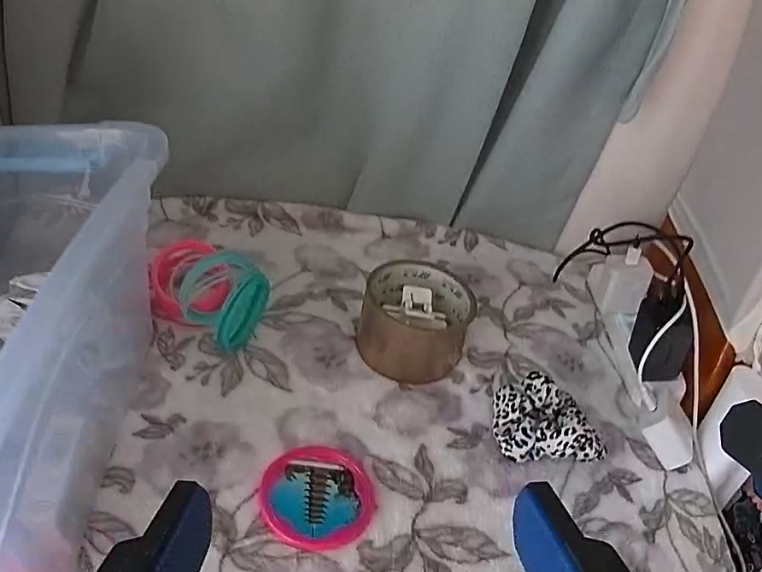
The 3D distance between the pink-rimmed hair clip card at (314, 498) and the leopard scrunchie at (542, 420) comes to 16.9 centimetres.
From the image, the width of the pink-rimmed hair clip card is estimated at 7.4 centimetres.
Between the pink-rimmed hair clip card and the gold tape roll, the nearer to the camera turns out to be the pink-rimmed hair clip card.
